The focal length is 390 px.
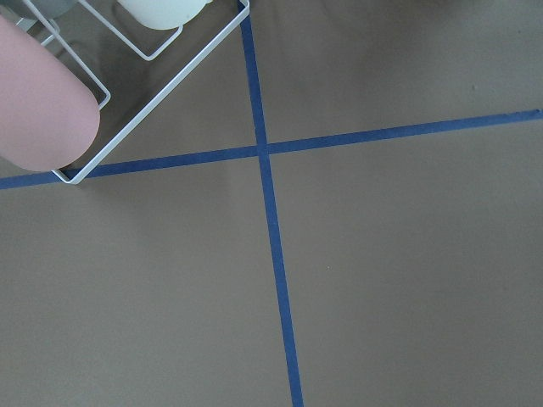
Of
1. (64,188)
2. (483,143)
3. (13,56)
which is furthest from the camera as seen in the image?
(483,143)

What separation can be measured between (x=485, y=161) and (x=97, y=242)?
364 millimetres

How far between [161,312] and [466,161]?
1.026 feet

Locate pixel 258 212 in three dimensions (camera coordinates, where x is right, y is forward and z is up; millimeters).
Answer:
(-12, 358, -6)

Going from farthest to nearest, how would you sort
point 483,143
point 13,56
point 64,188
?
point 483,143 → point 64,188 → point 13,56

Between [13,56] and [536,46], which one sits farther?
[536,46]

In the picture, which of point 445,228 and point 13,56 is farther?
point 445,228

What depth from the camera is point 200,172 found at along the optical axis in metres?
0.355

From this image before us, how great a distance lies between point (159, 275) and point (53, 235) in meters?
0.098

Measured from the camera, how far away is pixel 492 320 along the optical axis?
0.369m

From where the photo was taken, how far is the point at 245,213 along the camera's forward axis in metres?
0.357

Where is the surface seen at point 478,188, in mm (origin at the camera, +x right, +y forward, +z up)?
(193, 370, 16)

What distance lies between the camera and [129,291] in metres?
0.351

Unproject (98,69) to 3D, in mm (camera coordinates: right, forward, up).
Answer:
(-154, 351, 122)

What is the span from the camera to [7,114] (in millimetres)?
236

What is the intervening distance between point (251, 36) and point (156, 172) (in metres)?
0.150

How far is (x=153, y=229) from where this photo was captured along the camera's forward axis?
13.88 inches

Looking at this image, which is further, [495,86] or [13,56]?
[495,86]

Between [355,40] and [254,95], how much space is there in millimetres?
107

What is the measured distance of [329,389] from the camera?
1.180 ft

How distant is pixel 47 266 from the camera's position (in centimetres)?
34.7

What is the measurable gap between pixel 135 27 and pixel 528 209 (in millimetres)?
400

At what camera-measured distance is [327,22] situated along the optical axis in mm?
364
